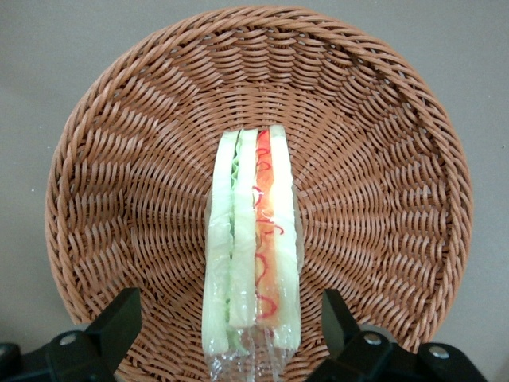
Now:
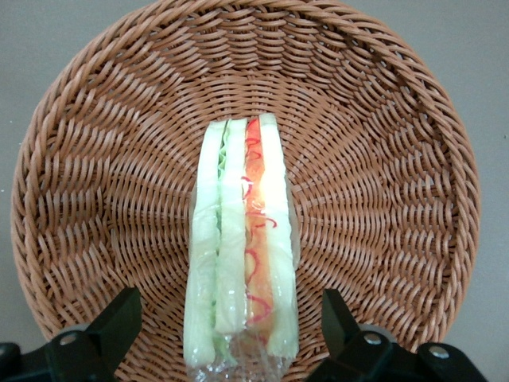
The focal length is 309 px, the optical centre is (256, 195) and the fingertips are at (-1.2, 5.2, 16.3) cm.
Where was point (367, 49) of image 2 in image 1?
[371, 68]
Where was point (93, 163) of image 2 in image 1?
[116, 167]
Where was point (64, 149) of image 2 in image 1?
[92, 155]
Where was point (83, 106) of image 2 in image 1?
[109, 117]
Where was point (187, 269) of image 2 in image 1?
[200, 266]
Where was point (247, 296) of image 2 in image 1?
[257, 296]
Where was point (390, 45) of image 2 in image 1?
[394, 65]
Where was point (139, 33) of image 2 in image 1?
[161, 52]
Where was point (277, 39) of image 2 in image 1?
[288, 55]
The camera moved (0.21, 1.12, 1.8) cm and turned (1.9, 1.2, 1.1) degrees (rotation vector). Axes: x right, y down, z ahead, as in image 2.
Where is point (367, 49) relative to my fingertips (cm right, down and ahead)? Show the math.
Same point in image 1: (371, 68)
Lens distortion: small
Without the rotation = (371, 68) rotated by (-1.9, -1.2, -1.1) degrees = (360, 79)
Disparity in y = 79 - 49 = 30 px
Pixels from centre = 79 - 195 = -116 px
Depth = (focal length * move down - pixels from centre * move ahead) / disparity = (309 * 1.12 - (-116) * 1.8) / 30 = (346.08 - (-208.8)) / 30 = 554.88 / 30 = 18.5 cm
Right of the camera = (x - centre x) * depth / focal length = (367 - 256) * 18.5 / 309 = 6.6 cm
Down from the camera = (y - centre y) * depth / focal length = (49 - 195) * 18.5 / 309 = -8.7 cm
From the fingertips = (right, down, depth) - fingertips = (6.6, -8.7, 18.5) - (-1.2, 5.2, 16.3) = (7.8, -13.9, 2.2) cm
Would the fingertips close on that exact spot? no
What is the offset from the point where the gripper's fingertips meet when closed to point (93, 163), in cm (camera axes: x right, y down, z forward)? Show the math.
Same point in image 1: (116, 167)
Lens distortion: small
Without the rotation = (116, 167) rotated by (-1.9, -1.2, -1.1) degrees = (108, 180)
Disparity in y = 180 - 163 = 17 px
Pixels from centre = 180 - 195 = -15 px
Depth = (focal length * move down - pixels from centre * move ahead) / disparity = (309 * 1.12 - (-15) * 1.8) / 17 = (346.08 - (-27)) / 17 = 373.08 / 17 = 21.9 cm
Right of the camera = (x - centre x) * depth / focal length = (93 - 256) * 21.9 / 309 = -11.6 cm
Down from the camera = (y - centre y) * depth / focal length = (163 - 195) * 21.9 / 309 = -2.3 cm
From the fingertips = (right, down, depth) - fingertips = (-11.6, -2.3, 21.9) - (-1.2, 5.2, 16.3) = (-10.4, -7.5, 5.6) cm
Would the fingertips close on that exact spot? no
